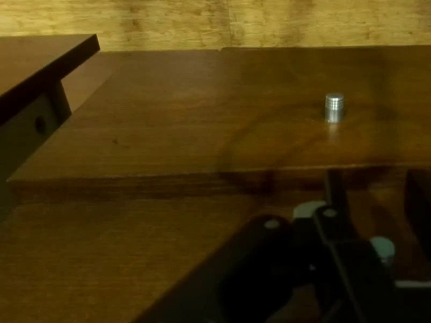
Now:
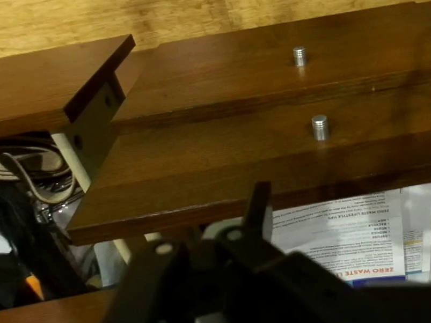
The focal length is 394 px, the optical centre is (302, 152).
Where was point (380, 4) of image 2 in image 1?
[397, 40]
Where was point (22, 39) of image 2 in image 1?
out of view
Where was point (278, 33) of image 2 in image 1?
[297, 63]
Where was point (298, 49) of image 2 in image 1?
[332, 96]
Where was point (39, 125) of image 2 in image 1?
out of view
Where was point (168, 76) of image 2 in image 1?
[129, 107]
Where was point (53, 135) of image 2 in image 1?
out of view
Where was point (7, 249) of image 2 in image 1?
out of view
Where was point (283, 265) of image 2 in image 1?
on the gripper
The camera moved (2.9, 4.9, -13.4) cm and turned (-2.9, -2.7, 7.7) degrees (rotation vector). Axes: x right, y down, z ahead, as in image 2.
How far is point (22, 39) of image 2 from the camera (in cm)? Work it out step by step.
In image 1: out of view, so can't triangulate
Depth ≈ 117.6 cm
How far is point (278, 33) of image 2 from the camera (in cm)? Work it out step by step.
In image 1: (297, 63)
Lens distortion: small
Without the rotation = (297, 63) rotated by (2.9, 2.7, -7.7) degrees = (302, 42)
Parallax in x = 302 - 278 = 24 px
Pixels from centre = 302 - 302 = 0 px
Depth = (focal length · move right - pixels from centre · move ahead) / parallax = (394 · 2.9 - 0 · (-13.4)) / 24 = (1142.6 - 0) / 24 = 1142.6 / 24 = 47.6 cm
